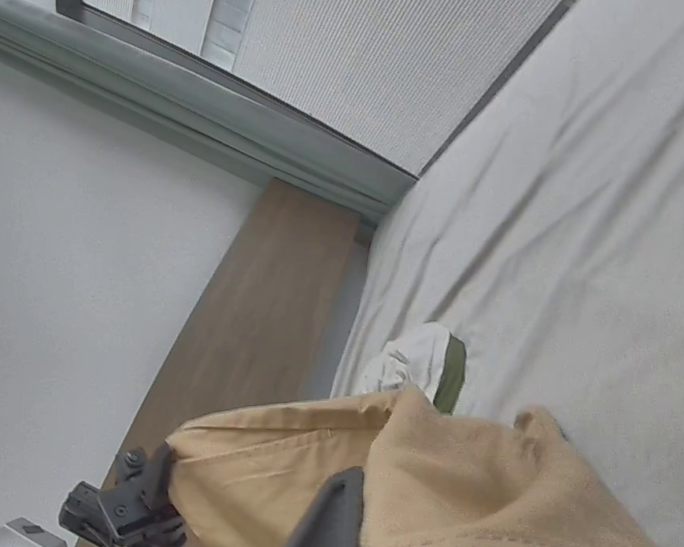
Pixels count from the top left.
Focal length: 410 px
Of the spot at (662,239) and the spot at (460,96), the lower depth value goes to the spot at (662,239).
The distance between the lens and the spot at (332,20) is one hundred twenty centimetres.
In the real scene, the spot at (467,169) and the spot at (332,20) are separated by sixty-eight centimetres, point to point.
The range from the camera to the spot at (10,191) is one hundred twenty centimetres.
